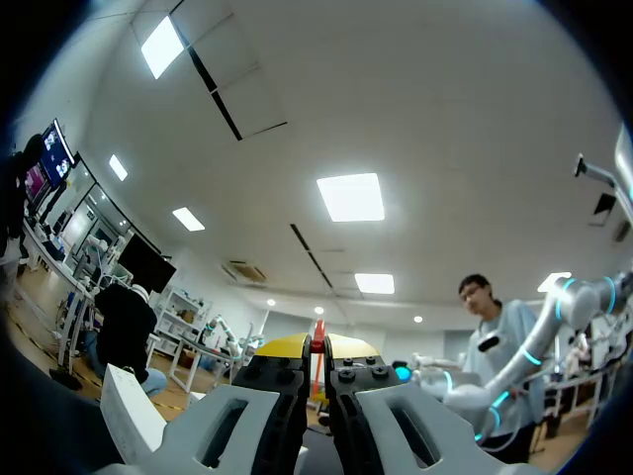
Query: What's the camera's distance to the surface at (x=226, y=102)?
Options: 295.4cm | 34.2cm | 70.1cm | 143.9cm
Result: 143.9cm
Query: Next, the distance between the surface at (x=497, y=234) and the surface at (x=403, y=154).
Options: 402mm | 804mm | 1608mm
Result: 1608mm
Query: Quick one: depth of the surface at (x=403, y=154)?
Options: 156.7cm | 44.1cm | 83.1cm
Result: 156.7cm
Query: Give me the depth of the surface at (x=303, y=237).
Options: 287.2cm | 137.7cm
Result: 287.2cm
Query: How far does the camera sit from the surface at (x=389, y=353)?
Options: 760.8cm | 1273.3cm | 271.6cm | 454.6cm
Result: 454.6cm
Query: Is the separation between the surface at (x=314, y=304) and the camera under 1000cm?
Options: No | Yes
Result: Yes
